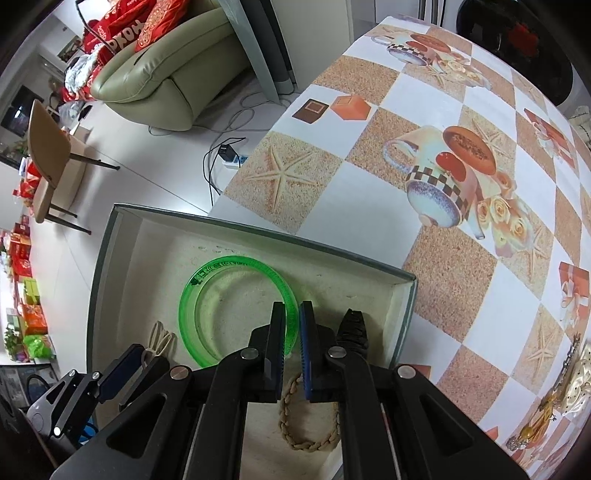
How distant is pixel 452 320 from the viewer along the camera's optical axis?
11.1cm

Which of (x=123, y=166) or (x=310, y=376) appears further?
(x=123, y=166)

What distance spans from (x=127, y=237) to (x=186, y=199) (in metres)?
0.780

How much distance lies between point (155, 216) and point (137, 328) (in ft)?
0.311

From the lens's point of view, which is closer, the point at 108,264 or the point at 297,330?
the point at 297,330

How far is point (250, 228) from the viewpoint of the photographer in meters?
0.111

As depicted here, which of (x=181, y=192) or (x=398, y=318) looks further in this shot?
(x=181, y=192)

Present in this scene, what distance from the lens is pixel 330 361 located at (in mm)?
74

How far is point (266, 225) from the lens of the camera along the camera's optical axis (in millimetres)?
145

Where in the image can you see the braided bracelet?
(307, 436)

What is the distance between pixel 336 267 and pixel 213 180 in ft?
2.724

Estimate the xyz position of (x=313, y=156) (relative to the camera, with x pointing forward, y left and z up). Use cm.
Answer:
(14.8, -1.6, 6.7)

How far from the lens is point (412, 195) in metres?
0.130

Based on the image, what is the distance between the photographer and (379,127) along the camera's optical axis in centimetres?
14.2

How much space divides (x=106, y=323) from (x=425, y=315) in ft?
0.805

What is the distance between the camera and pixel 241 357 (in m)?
0.074

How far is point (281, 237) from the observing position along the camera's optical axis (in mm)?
109

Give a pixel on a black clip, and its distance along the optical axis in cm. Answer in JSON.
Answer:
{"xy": [355, 329], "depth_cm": 11.3}

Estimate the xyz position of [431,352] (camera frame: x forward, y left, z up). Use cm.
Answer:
(11.1, -8.8, -6.2)
